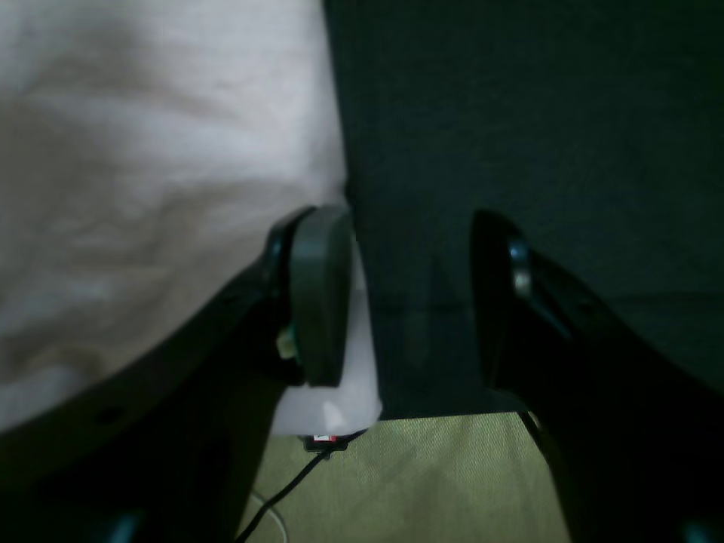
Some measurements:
<question>What's the depth to the surface at [700, 174] in m? Digits only.</question>
<answer>0.169</answer>
<question>Tell me the distance between the camera and the surface at [466, 346]. [m] Digits only.</question>
<answer>0.184</answer>
<question>Using depth, how far is the surface at [435, 472] from the surface at [588, 209] in m? Digits only.</question>
<answer>1.038</answer>
